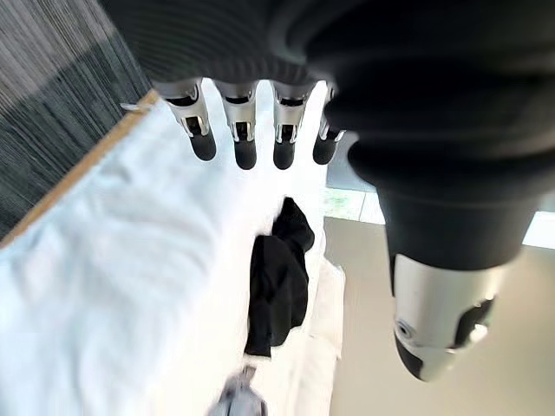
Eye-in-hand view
Find the depth of the spot at x=519, y=395. Answer: Approximately 1.043 m
Which of these is closer to the viewer: the spot at x=525, y=365 or the spot at x=510, y=235? Answer: The spot at x=510, y=235
What's the distance to the spot at x=340, y=43 from the camera position? Answer: Approximately 0.050 m
In this picture, how far from the camera is the spot at x=415, y=296? Answer: Approximately 0.080 m
What's the camera depth reading for the spot at x=536, y=191? Answer: Approximately 0.054 m
Checking: how far is the spot at x=239, y=95 from my camera right now? Answer: Approximately 0.132 m
